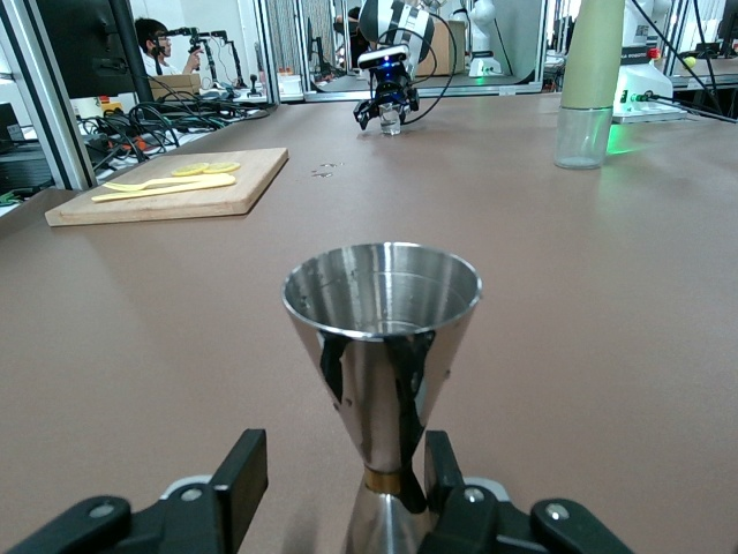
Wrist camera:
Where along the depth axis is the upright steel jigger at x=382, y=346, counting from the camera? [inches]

around 3.5 in

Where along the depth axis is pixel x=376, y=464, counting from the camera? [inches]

around 4.8 in

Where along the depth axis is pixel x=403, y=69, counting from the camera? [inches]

around 37.7 in

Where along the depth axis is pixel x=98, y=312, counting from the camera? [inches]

around 13.1 in

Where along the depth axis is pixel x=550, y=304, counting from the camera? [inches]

around 12.3 in

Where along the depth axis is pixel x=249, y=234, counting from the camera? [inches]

around 18.3 in

